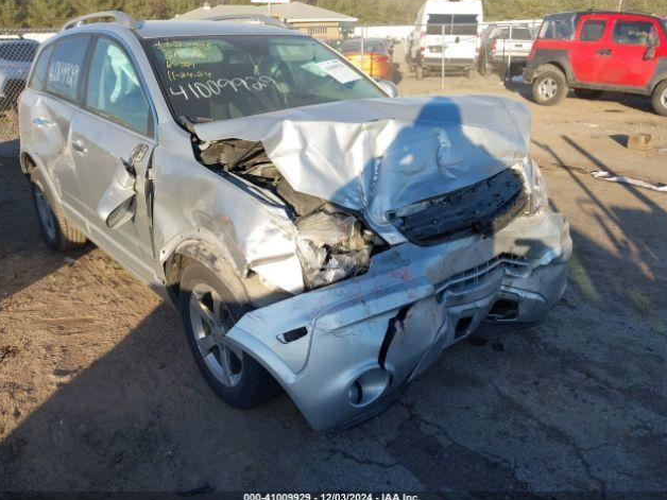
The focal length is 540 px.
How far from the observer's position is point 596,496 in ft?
7.59

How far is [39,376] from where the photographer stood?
3.20 metres

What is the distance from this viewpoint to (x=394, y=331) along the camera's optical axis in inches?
90.3

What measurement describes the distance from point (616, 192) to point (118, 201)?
564 cm

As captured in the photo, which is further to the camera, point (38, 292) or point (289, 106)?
point (38, 292)

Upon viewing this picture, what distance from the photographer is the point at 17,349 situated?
347cm

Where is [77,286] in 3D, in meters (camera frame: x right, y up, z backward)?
(-2.04, -0.29, -4.34)

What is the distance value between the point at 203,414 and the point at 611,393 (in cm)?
218

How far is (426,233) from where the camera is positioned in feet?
8.40

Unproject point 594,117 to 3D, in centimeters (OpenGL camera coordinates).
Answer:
(574, 292, -1196)

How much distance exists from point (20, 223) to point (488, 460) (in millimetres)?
5283

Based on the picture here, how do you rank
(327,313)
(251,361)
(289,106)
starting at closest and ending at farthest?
(327,313) → (251,361) → (289,106)

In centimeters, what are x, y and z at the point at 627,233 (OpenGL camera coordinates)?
(277, 16, -514)

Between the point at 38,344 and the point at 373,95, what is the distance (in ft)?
9.28

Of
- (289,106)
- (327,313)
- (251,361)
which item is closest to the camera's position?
(327,313)

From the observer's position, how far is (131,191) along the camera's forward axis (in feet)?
10.3

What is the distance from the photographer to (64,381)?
3.14m

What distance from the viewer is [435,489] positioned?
2.36 metres

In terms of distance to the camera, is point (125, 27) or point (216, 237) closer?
point (216, 237)

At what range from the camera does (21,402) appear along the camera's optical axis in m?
2.98

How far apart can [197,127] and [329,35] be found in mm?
17358

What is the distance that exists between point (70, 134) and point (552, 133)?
8965 mm

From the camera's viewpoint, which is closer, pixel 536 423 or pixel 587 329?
pixel 536 423
